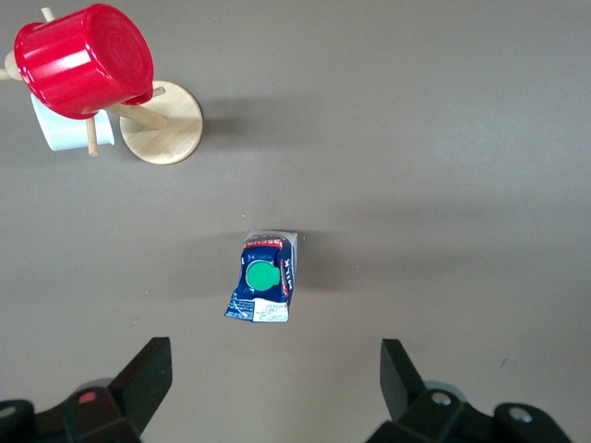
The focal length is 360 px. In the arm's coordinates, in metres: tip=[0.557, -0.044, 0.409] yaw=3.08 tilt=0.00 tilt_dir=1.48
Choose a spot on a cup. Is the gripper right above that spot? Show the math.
Cup: pixel (65, 133)
Where the gripper would land: (290, 253)
Offset right in the image ≈ -0.239 m
Offset up in the image ≈ 0.147 m
Image right, in the arm's axes = (cos(yaw), sin(yaw)) = (cos(3.08), sin(3.08)) = (-0.998, 0.062)
Image up, in the arm's axes = (-sin(yaw), cos(yaw)) = (-0.062, -0.998)
Move = offset right · image right + offset up · image up = -0.239 · (-0.998, 0.062) + 0.147 · (-0.062, -0.998) = (0.229, -0.162) m
Goal = tip + move = (0.557, -0.044) + (0.229, -0.162) = (0.786, -0.206) m
Distance to move = √(0.229² + (-0.162)²) = 0.281 m
Lined up (within 0.02 m)? 0.281 ≥ 0.02, so no
